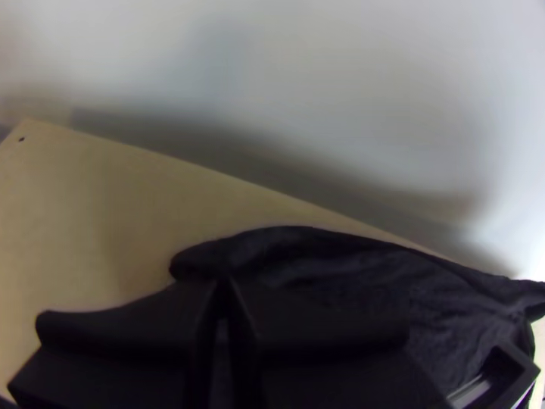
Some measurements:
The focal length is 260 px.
What's the z-distance of the surface at column 298, row 272 from the camera?
A: 174 mm
B: 274 mm
A
the depth at the surface at column 212, row 201?
A: 578 mm
B: 186 mm
C: 328 mm
B
So how far away from us is the surface at column 421, row 132 in this picture?
A: 382 mm
B: 268 mm
B
Can you estimate how far the surface at column 206, row 123 is from the surface at column 421, row 132?
A: 82 mm
B: 262 mm
C: 146 mm
D: 468 mm
B
